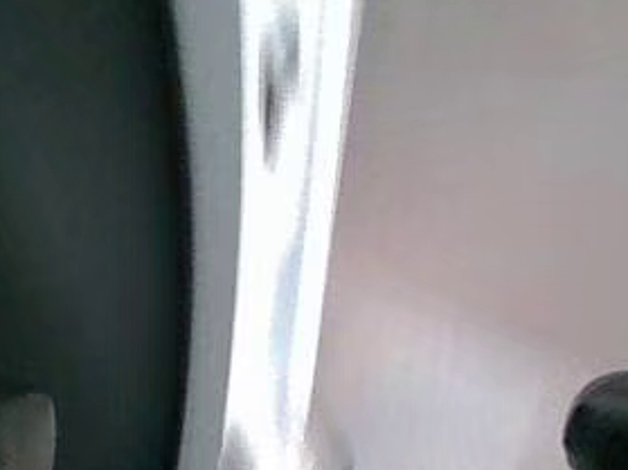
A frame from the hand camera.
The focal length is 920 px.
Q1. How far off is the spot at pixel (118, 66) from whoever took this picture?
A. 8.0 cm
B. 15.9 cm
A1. B

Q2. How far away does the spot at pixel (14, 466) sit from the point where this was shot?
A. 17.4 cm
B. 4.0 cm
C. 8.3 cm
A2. C

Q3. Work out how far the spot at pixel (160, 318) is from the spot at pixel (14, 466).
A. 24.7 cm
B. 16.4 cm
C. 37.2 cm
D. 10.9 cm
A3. D

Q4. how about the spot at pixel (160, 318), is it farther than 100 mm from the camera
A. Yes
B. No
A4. A

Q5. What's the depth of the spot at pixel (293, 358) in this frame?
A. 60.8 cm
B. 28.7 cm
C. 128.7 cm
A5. B

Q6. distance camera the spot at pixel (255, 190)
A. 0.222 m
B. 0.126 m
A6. A

